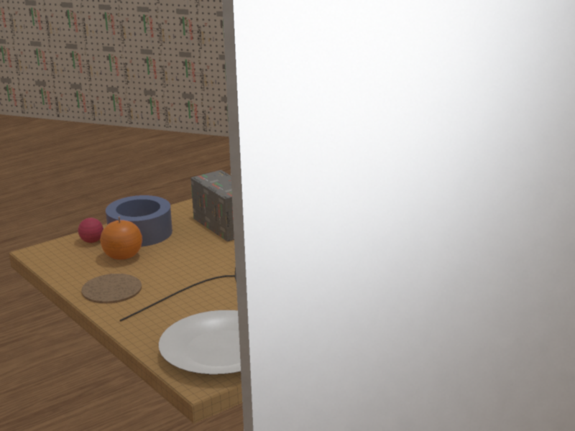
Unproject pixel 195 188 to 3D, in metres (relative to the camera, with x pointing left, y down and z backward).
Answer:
(0.159, -0.047, -1.829)

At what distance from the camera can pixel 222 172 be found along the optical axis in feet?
6.09

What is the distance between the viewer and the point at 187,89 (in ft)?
16.35

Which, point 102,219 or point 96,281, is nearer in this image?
point 96,281

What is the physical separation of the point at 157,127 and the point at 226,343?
374.9 cm

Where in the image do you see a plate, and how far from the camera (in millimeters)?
(204, 343), 1466 millimeters

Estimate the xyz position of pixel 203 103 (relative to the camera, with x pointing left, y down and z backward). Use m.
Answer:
(0.397, -0.533, -4.984)

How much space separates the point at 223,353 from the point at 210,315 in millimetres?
91

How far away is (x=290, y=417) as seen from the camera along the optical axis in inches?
48.22

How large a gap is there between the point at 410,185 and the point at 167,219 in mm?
659

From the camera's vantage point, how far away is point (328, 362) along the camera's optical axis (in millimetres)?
1235

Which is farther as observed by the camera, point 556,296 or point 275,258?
point 556,296

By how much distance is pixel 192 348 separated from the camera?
4.767ft

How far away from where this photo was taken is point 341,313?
1.22 metres

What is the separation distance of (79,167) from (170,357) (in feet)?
11.09

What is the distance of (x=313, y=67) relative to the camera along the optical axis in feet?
3.55

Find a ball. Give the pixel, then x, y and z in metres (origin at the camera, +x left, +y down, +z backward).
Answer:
[90, 230], at (0.330, 0.025, -1.761)

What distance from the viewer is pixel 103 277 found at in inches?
65.28

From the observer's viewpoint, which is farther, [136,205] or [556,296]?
[136,205]
